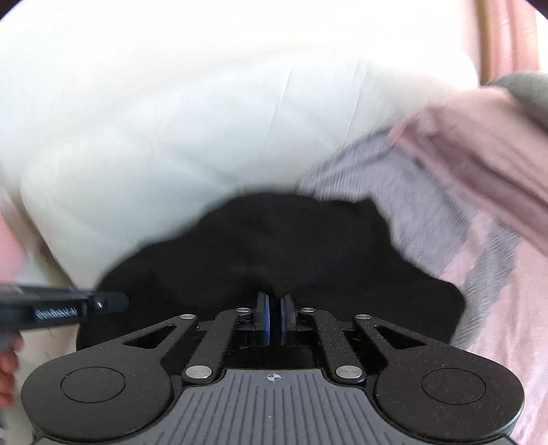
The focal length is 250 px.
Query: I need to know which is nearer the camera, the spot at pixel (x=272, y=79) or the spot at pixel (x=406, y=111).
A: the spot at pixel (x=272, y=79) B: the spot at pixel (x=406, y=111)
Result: A
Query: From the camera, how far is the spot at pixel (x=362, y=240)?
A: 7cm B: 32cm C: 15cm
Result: B
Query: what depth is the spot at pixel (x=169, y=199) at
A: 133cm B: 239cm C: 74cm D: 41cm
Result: D
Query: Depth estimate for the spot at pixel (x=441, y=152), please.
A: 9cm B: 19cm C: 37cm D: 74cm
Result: C
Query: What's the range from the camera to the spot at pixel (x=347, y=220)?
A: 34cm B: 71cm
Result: A
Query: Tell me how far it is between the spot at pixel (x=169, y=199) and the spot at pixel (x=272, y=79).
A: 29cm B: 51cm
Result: A
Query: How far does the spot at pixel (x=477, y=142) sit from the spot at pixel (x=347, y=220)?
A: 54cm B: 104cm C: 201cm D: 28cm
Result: D
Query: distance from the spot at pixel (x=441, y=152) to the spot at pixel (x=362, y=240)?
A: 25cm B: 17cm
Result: A
